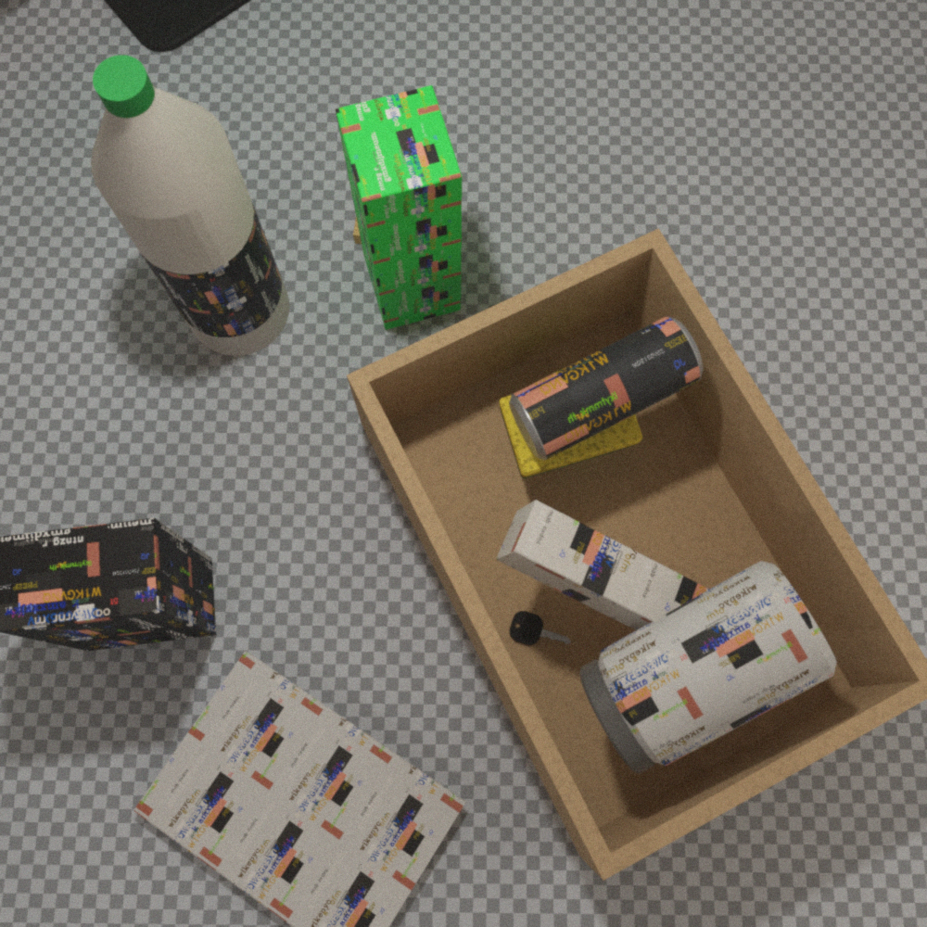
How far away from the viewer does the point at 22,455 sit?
813mm

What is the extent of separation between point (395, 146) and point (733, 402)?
30.6cm

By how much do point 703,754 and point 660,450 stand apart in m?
0.243

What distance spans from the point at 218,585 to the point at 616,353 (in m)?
0.364

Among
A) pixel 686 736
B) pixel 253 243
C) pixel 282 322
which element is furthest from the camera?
pixel 282 322

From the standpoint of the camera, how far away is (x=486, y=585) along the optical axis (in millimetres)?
785

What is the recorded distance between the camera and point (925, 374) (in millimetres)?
837

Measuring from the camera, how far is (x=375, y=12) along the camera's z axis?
0.930 metres

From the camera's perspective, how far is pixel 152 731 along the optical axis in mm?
756

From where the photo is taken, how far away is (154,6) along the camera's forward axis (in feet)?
3.012

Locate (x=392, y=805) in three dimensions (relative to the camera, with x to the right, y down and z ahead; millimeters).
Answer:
(-53, 254, 730)

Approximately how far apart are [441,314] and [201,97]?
1.019 ft

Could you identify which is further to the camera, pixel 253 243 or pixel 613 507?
pixel 613 507

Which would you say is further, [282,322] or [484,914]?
[282,322]

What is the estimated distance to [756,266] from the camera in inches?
33.97

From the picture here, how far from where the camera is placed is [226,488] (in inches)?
31.78

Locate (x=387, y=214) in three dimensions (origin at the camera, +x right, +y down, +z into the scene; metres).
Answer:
(-0.052, -0.168, 0.663)
